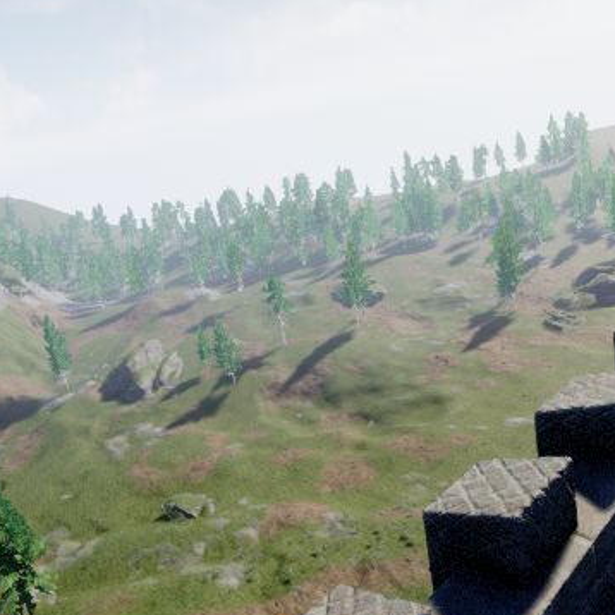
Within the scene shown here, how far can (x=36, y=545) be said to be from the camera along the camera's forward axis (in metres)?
38.1

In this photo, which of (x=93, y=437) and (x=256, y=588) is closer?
(x=256, y=588)

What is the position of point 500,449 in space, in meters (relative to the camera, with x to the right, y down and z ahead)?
(17.72, 13.22, 57.16)

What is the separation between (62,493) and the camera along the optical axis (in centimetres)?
5990

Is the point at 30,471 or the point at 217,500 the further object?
the point at 30,471

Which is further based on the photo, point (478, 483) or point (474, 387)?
point (474, 387)

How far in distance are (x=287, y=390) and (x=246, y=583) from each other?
41.7m

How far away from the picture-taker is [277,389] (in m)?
80.1

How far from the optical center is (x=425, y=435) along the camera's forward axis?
2406 inches

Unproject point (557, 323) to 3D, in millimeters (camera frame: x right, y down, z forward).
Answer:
(34139, 1878, 83771)

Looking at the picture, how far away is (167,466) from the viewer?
205 feet

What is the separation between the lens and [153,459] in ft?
211

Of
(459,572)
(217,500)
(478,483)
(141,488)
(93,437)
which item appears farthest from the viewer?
(93,437)

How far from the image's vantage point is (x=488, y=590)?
6.74 metres

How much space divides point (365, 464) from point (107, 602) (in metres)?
28.1

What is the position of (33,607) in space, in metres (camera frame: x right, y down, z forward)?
(-18.21, 19.63, 35.80)

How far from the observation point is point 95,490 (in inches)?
2342

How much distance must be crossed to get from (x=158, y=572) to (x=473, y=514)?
42890 millimetres

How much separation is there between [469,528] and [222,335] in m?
72.0

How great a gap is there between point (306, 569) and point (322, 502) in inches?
458

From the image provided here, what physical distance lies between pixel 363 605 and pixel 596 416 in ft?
15.0

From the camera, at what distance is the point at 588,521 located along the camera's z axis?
297 inches

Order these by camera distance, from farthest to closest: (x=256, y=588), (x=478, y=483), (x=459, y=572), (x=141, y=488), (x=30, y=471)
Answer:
(x=30, y=471), (x=141, y=488), (x=256, y=588), (x=478, y=483), (x=459, y=572)
